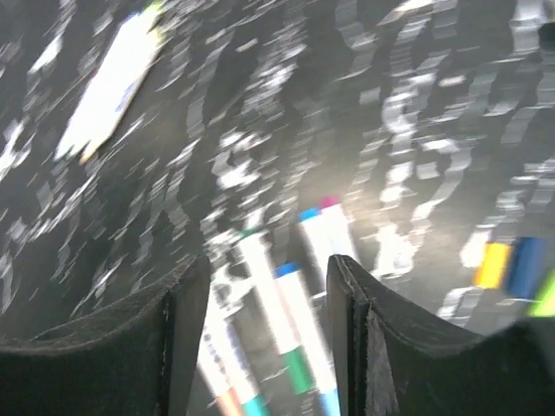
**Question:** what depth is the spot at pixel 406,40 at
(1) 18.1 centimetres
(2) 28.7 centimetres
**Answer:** 2

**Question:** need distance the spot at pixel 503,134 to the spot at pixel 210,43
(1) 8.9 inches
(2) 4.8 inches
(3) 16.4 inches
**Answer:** 1

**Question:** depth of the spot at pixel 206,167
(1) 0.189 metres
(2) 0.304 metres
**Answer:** 2

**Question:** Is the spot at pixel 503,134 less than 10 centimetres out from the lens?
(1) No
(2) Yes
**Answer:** 1

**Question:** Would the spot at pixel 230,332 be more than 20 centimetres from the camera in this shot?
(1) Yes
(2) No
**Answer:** 1

